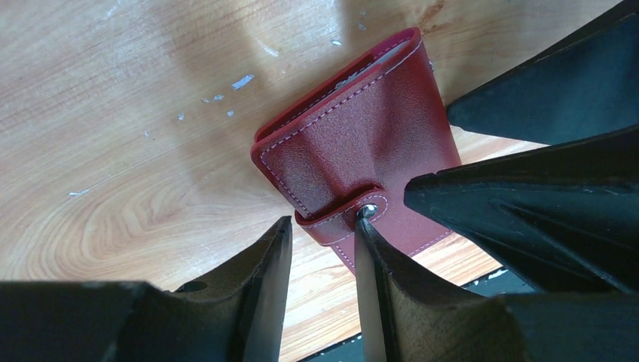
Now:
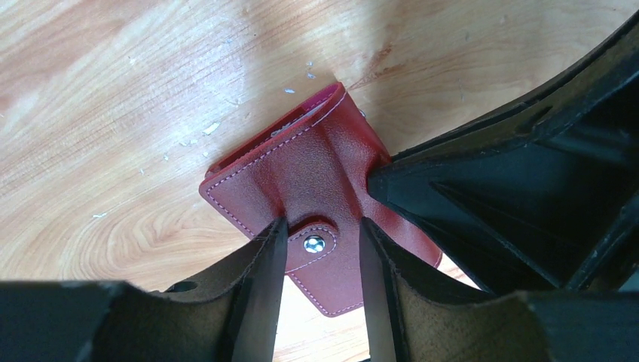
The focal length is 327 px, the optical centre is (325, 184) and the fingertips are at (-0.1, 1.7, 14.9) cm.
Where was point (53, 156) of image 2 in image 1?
[19, 111]
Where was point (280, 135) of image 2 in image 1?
[348, 86]
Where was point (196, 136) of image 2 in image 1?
[222, 90]
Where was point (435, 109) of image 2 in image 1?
[467, 73]
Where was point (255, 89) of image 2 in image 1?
[299, 37]
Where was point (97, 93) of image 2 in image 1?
[98, 26]
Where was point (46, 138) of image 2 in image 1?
[10, 85]
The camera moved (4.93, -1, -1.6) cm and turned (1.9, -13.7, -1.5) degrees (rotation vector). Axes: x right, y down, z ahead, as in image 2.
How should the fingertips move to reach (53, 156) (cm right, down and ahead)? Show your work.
Same point in image 1: (19, 111)
Lens distortion: small
Corrected for the turn = (19, 111) rotated by (-1.9, 13.7, 1.5) degrees = (143, 127)
Parallax in x = 143 - 53 = 90 px
Pixels from centre = 143 - 325 = -182 px
Depth = (focal length × move right - pixels from centre × move ahead) / parallax = (327 × 4.93 - (-182) × (-1.6)) / 90 = (1612.11 - 291.2) / 90 = 1320.91 / 90 = 14.7 cm
Right of the camera ≈ -12.4 cm
Down from the camera ≈ -1.3 cm
Offset = (right, down, depth) - fingertips = (-12.4, -1.3, 14.7) - (-0.1, 1.7, 14.9) = (-12.3, -3.0, -0.2) cm
Would closing now pinch that exact spot? no
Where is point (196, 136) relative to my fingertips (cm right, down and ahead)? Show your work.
Same point in image 1: (222, 90)
Lens distortion: small
Corrected for the turn = (222, 90) rotated by (-1.9, 13.7, 1.5) degrees = (306, 104)
Parallax in x = 306 - 196 = 110 px
Pixels from centre = 306 - 325 = -19 px
Depth = (focal length × move right - pixels from centre × move ahead) / parallax = (327 × 4.93 - (-19) × (-1.6)) / 110 = (1612.11 - 30.4) / 110 = 1581.71 / 110 = 14.4 cm
Right of the camera = (x - centre x) × depth / focal length = (196 - 325) × 14.4 / 327 = -5.7 cm
Down from the camera = (y - centre y) × depth / focal length = (136 - 184) × 14.4 / 327 = -2.1 cm
Offset = (right, down, depth) - fingertips = (-5.7, -2.1, 14.4) - (-0.1, 1.7, 14.9) = (-5.6, -3.8, -0.5) cm
Would closing now pinch that exact spot? no
